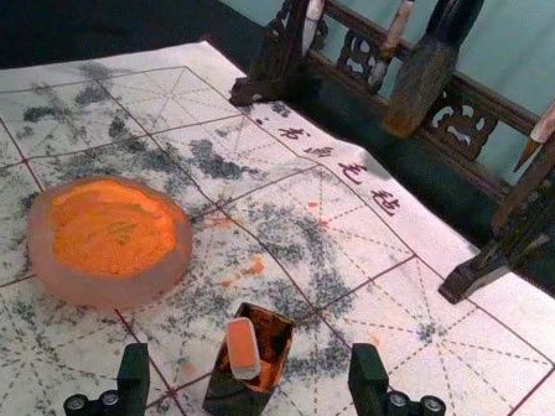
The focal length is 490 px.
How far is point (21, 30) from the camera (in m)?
0.497
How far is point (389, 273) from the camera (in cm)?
31.6
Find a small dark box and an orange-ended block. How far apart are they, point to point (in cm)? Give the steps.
Small dark box: pixel (237, 399), depth ≈ 20.5 cm
Orange-ended block: pixel (242, 347), depth ≈ 18.0 cm
Difference across the image ≈ 2.9 cm
Depth difference = 20.5 - 18.0 = 2.5 cm
Distance = √(difference across the image² + depth difference²) = √(2.9² + 2.5²) = 3.8 cm
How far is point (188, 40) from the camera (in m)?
0.549
